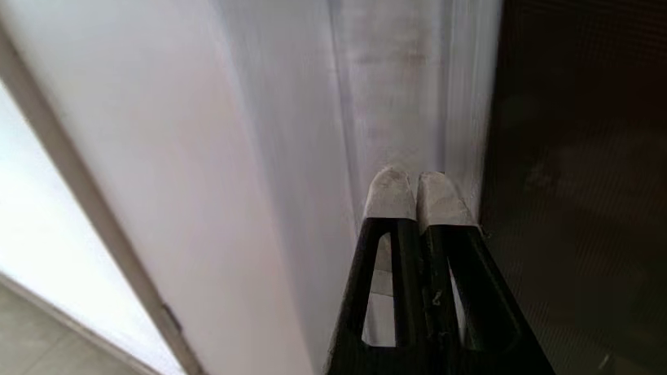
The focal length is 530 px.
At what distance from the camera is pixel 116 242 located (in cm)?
98.3

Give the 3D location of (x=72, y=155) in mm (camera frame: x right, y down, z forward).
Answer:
(-407, -49, 853)

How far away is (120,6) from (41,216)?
27.79 inches

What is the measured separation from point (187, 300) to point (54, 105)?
425 millimetres

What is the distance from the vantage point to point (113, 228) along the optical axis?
3.163 ft

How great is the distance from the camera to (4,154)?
0.946 meters

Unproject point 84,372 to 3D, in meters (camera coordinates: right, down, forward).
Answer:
(-0.736, 0.551, 1.590)

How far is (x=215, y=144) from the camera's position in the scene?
0.596 metres

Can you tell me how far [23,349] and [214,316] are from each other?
3.415 ft

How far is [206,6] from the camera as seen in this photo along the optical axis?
0.460m

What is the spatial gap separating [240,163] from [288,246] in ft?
0.386

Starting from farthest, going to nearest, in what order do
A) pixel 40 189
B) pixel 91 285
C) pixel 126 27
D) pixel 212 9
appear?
pixel 91 285 > pixel 40 189 > pixel 126 27 > pixel 212 9

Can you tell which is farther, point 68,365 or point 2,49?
point 68,365

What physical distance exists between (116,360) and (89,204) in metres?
0.878

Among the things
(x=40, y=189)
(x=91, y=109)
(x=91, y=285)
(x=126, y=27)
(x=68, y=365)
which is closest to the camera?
(x=126, y=27)

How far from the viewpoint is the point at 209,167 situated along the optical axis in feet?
2.089

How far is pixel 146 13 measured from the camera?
515 mm

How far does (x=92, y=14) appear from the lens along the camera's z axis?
0.573 metres

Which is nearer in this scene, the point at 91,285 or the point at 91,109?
the point at 91,109

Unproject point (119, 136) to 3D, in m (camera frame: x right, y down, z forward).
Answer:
(-0.284, -0.068, 0.726)

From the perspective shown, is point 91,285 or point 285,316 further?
point 91,285

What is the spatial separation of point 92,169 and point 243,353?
17.36 inches

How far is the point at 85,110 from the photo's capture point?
28.85 inches
